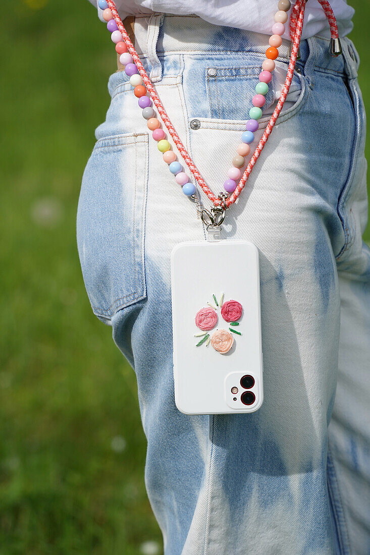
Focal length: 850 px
Is the gap between the camera and the white phone case at column 204, row 360 smaller than 0.4 m? no
What distance separates the jeans waistband at column 230, row 42 from the camera? Tell me briefly. 0.772 m, roughly.
Give me the depth of the belt loop at column 153, row 46. Tell me briefly. Roughly 0.779 m from the viewpoint.
Is it more than 0.3 m from the camera to the jeans pocket at column 114, row 222? yes
What distance is the embroidered flower design at column 211, row 320 from the camera at? Tell me briefly. Approximately 0.764 m.
For this image, determine the depth of the point at column 332, row 97. Tell me briefly. About 0.801 m.
